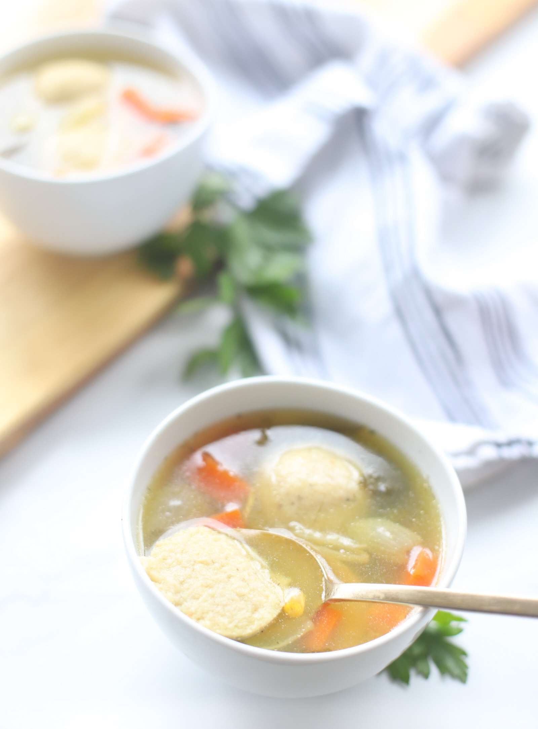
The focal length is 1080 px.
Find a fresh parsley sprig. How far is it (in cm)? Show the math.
Position in the image: (234, 263)
Edges: (225, 372), (228, 181)
Size in the image = √((228 − 225)² + (372 − 181)²) = 191 px
Real size ≈ 9.7 cm
Depth = focal length × real size / size in the image = 1080 × 9.7 / 191 = 54.8 cm
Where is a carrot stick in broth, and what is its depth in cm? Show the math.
Position in the image: (155, 110)
Edges: (121, 95), (190, 121)
Size in the image = √((190 − 121)² + (121 − 95)²) = 74 px
Real size ≈ 3.7 cm
Depth = focal length × real size / size in the image = 1080 × 3.7 / 74 = 54.0 cm
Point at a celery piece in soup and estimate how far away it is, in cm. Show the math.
Position in the image: (385, 538)
Edges: (348, 526), (415, 546)
Size in the image = √((415 − 348)² + (546 − 526)²) = 70 px
Real size ≈ 2.6 cm
Depth = focal length × real size / size in the image = 1080 × 2.6 / 70 = 40.1 cm
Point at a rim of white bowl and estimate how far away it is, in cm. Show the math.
Position in the image: (267, 652)
Edges: (124, 498), (460, 559)
Size in the image = √((460 − 124)² + (559 − 498)²) = 341 px
Real size ≈ 11.5 cm
Depth = focal length × real size / size in the image = 1080 × 11.5 / 341 = 36.4 cm
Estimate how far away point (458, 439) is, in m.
0.458
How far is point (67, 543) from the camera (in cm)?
44.7
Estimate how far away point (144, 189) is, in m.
0.504
